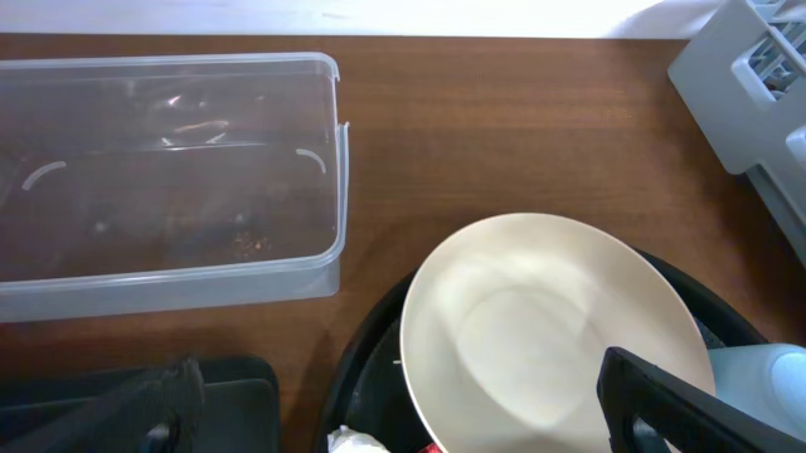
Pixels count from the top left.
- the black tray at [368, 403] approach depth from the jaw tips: 0.140 meters.
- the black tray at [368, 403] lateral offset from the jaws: Left by 0.026 meters.
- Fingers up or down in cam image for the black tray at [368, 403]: Down.
